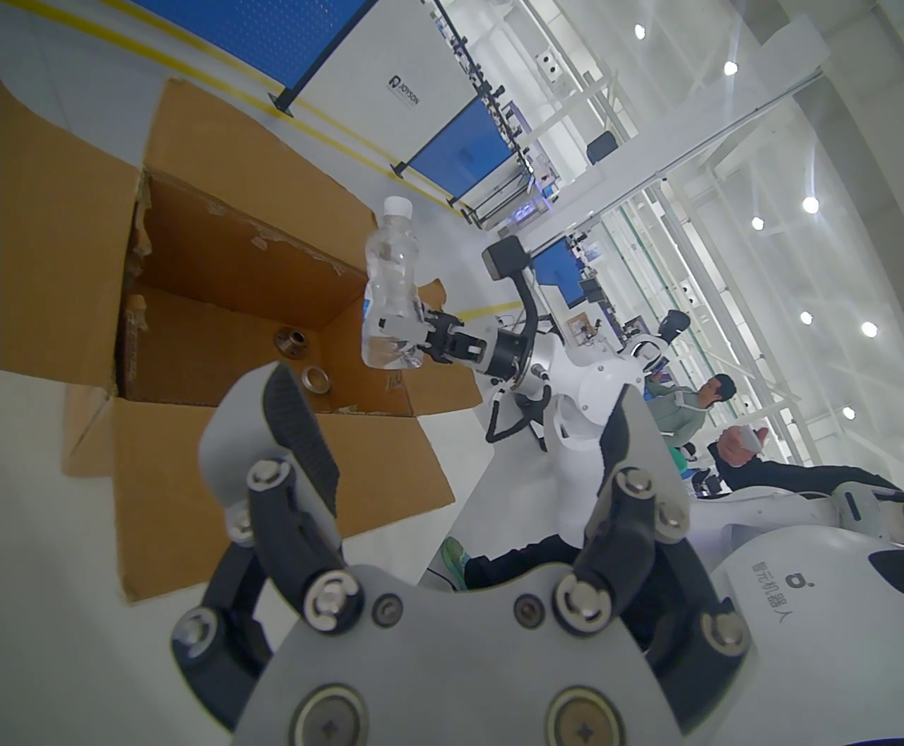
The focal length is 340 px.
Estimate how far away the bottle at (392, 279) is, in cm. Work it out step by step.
Real size ≈ 18.2 cm
Endpoints: (391, 369), (394, 196)
Apparent size = √((394 − 391)² + (369 − 196)²) = 173 px
Distance = focal length × real size / apparent size = 340 × 18.2 / 173 = 35.8 cm
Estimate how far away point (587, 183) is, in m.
4.413
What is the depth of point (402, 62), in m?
2.164
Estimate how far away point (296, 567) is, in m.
0.065
